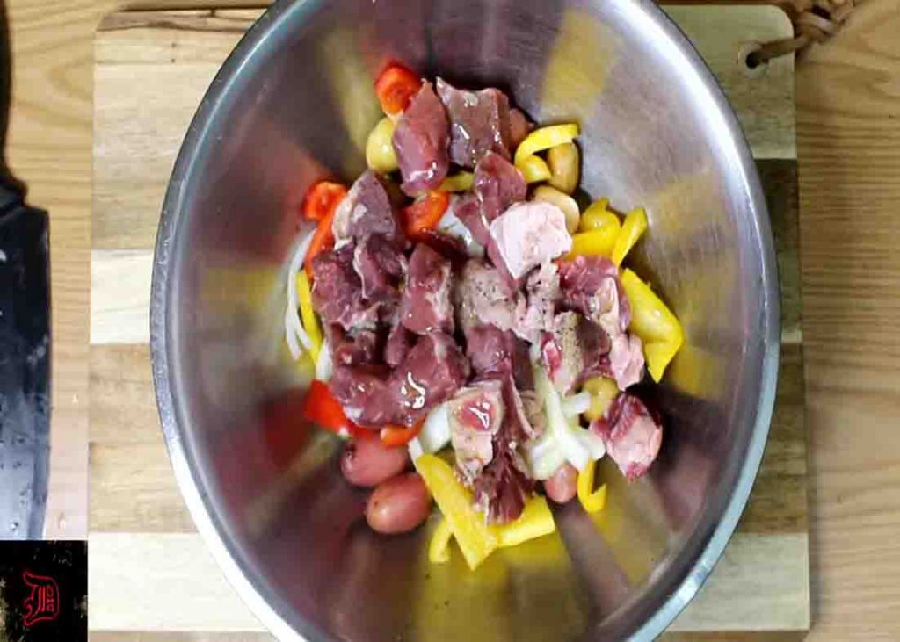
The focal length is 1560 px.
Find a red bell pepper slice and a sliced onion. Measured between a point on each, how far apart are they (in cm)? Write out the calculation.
Red bell pepper slice: at (321, 240), depth ≈ 74.7 cm
Sliced onion: at (292, 301), depth ≈ 75.4 cm
Offset across the image ≈ 3.3 cm
Depth offset = 75.4 - 74.7 = 0.7 cm
Straight-line distance = √(offset across the image² + depth offset²) = √(3.3² + 0.7²) = 3.4 cm
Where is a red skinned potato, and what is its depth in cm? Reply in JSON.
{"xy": [372, 462], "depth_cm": 74.0}
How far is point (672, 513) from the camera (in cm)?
69.7
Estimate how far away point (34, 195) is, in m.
0.799
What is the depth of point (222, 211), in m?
0.694
